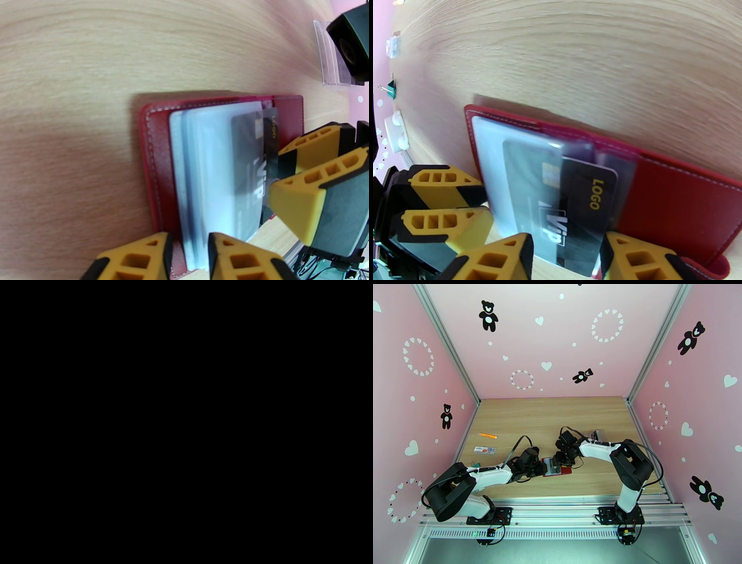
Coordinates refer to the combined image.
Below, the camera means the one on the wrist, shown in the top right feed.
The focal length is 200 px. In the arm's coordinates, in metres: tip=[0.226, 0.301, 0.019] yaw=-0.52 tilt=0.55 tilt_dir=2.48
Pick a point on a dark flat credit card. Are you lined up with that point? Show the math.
Dark flat credit card: at (580, 202)
Spot straight below the gripper: (572, 236)
Gap right in the image ≈ 0.003 m
Gap up in the image ≈ 0.025 m
Image right, in the arm's axes = (cos(yaw), sin(yaw)) = (cos(-0.52), sin(-0.52)) = (0.868, -0.497)
Image up, in the arm's axes = (-sin(yaw), cos(yaw)) = (0.497, 0.868)
Move = gap right × image right + gap up × image up = 0.003 × (0.868, -0.497) + 0.025 × (0.497, 0.868) = (0.015, 0.020) m
New position = tip + move = (0.226, 0.301) + (0.015, 0.020) = (0.241, 0.321) m
Length of the move = √(0.015² + 0.020²) = 0.025 m
Lined up (within 0.02 m)? 0.025 ≥ 0.02, so no
